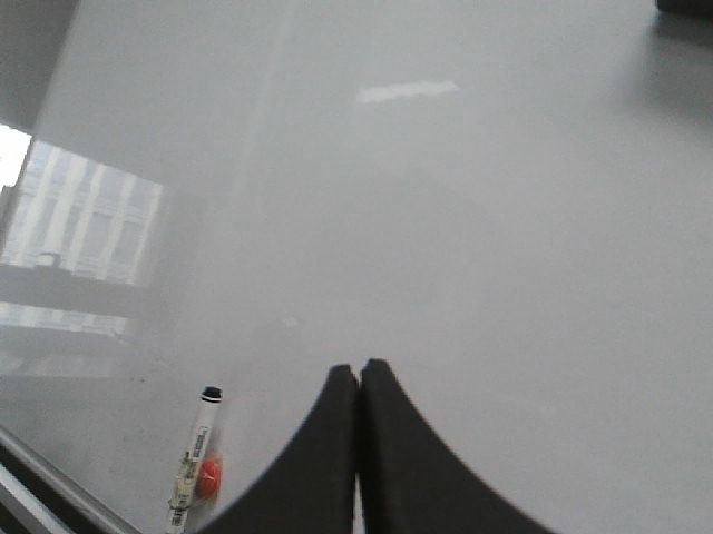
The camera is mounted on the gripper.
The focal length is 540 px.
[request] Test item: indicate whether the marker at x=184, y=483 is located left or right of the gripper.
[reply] Left
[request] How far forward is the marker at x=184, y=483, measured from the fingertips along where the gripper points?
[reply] 23.3 cm
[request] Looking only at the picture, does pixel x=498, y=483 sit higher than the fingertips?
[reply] No
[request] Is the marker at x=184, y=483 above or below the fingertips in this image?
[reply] Below
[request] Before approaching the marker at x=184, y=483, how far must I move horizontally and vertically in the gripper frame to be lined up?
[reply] Left by 13.1 cm / down by 23.8 cm
